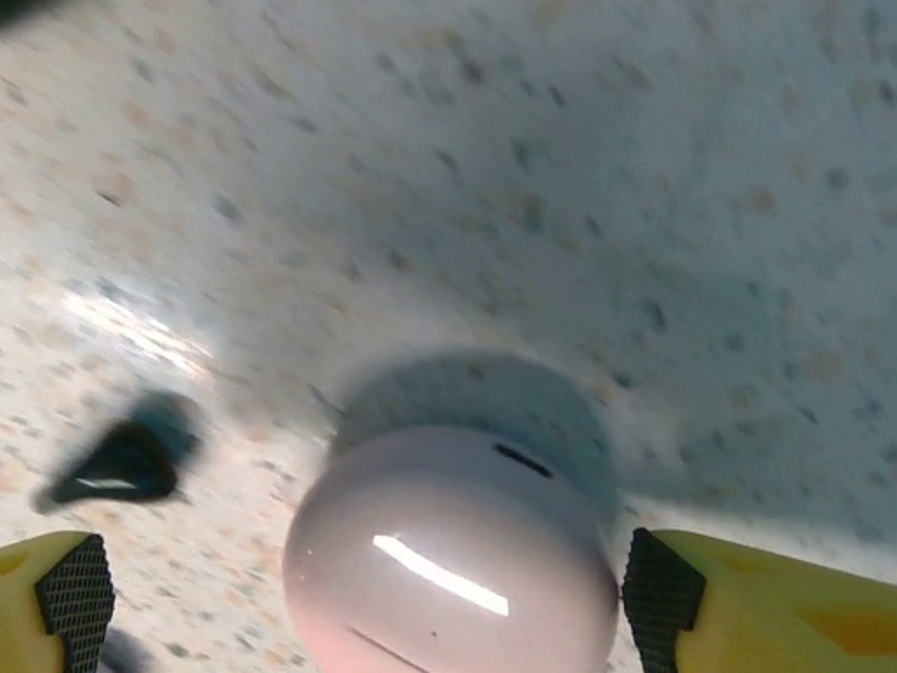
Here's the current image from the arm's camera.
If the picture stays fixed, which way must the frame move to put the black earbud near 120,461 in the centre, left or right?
left
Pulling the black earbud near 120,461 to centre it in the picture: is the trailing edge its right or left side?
left
